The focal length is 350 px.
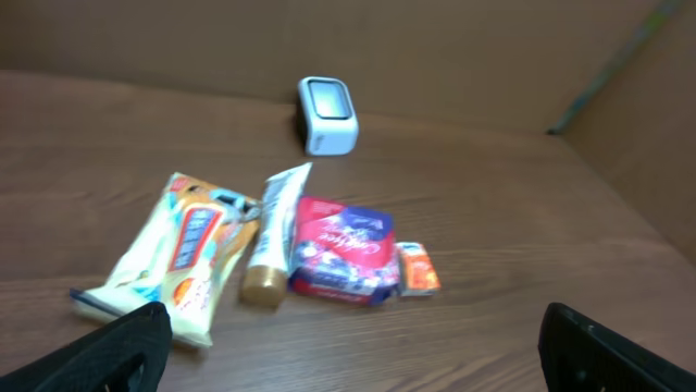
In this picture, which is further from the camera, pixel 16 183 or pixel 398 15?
pixel 398 15

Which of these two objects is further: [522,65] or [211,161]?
[522,65]

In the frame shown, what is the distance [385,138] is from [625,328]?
1.740 ft

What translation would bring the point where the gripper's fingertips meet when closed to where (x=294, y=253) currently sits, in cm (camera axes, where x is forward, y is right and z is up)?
(31.7, -6.3, -3.2)

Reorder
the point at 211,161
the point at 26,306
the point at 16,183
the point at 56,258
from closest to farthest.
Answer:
the point at 26,306, the point at 56,258, the point at 16,183, the point at 211,161

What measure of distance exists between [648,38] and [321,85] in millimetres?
826

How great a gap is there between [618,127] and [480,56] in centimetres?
46.4

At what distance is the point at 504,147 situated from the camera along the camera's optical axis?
886 mm

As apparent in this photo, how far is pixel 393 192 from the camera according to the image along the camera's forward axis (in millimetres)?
622

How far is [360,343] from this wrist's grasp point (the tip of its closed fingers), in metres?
0.345

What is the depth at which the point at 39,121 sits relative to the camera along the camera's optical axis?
1.585ft

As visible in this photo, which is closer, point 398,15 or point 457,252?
point 457,252

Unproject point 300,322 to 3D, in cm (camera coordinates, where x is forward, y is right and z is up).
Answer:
(40.6, -5.6, -14.5)

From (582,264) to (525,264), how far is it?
144 millimetres

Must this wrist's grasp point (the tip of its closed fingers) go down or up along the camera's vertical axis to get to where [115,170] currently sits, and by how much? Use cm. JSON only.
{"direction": "up", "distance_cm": 6.9}

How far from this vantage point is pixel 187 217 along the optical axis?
0.411 m

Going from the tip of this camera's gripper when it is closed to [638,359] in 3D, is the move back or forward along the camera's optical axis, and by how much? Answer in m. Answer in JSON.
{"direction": "back", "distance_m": 0.033}

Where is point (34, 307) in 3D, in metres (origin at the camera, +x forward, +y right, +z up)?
(0.332, -0.298, -0.105)

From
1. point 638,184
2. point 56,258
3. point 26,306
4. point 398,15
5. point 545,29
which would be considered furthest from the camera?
point 638,184

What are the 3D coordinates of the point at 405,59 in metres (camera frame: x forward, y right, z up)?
(0.720, 0.114, 0.281)

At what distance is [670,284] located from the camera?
703 mm

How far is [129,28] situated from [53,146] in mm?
219

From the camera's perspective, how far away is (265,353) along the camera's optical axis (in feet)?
1.215

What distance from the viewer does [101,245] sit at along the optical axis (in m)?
0.393

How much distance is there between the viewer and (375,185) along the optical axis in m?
0.620

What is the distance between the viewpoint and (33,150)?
0.447 metres

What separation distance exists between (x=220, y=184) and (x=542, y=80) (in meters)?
0.799
